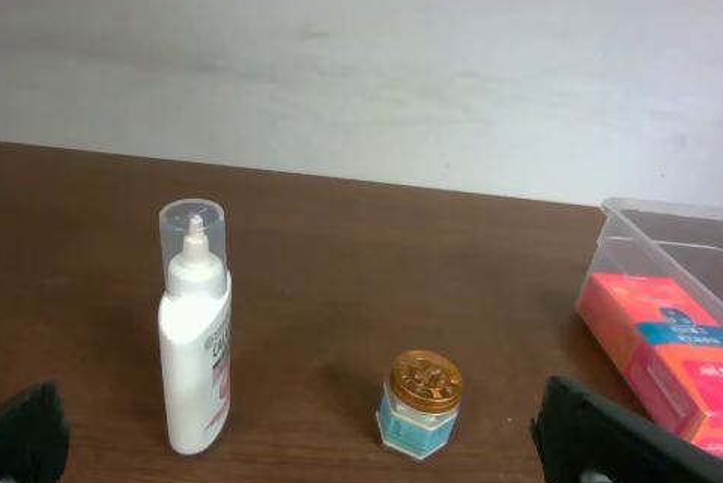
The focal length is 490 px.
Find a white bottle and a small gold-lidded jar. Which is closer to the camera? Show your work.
White bottle: pixel (196, 300), depth ≈ 22.6 cm
Small gold-lidded jar: pixel (417, 413), depth ≈ 26.3 cm
Comparison: 22.6 < 26.3
Closer to the camera: white bottle
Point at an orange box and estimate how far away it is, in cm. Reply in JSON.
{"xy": [711, 394], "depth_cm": 28.4}
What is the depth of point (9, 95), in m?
0.615
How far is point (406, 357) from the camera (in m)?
0.279
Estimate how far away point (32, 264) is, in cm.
41.2
